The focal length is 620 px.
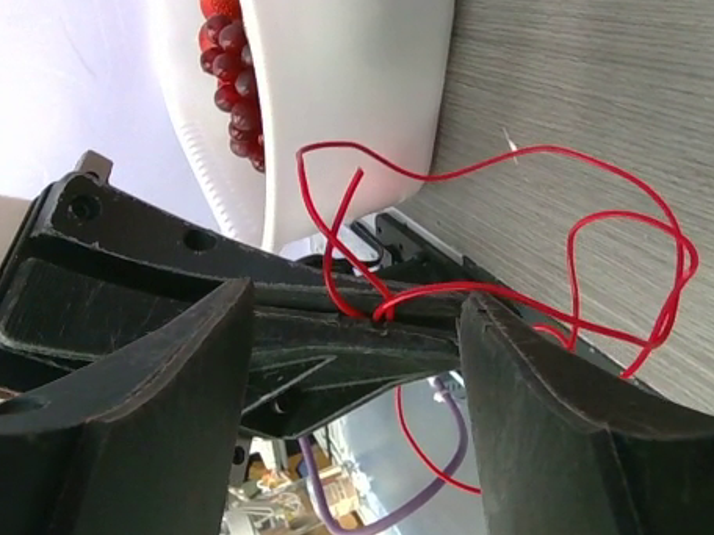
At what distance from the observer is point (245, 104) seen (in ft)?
1.415

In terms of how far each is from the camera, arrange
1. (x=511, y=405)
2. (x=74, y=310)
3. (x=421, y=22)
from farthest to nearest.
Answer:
(x=421, y=22), (x=74, y=310), (x=511, y=405)

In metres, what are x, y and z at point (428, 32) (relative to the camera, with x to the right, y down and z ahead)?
(0.044, -0.145, 0.367)

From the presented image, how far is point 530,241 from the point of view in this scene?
0.381m

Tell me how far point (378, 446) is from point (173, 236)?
0.659 metres

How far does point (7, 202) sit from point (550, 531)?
6.66 inches

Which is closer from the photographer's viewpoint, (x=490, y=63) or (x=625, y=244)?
(x=625, y=244)

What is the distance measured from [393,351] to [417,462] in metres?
0.543

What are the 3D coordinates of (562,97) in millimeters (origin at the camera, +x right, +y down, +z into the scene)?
(110, -90, 319)

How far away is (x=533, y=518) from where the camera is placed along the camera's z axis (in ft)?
0.293

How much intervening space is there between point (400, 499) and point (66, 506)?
75.1 cm

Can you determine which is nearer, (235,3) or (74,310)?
(74,310)

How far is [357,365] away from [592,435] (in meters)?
0.112

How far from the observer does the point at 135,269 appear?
17.1 centimetres

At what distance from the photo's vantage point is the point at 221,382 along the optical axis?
0.122 m

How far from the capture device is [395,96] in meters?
0.381

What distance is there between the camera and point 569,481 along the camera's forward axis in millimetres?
74

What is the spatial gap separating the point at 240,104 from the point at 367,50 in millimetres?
123

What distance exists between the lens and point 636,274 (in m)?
0.309

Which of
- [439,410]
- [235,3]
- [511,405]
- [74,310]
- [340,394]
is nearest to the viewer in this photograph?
[511,405]

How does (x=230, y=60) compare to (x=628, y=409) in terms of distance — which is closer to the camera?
(x=628, y=409)

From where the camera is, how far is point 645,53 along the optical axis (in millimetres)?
264

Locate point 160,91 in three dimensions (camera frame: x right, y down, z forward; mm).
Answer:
(-204, -183, 628)
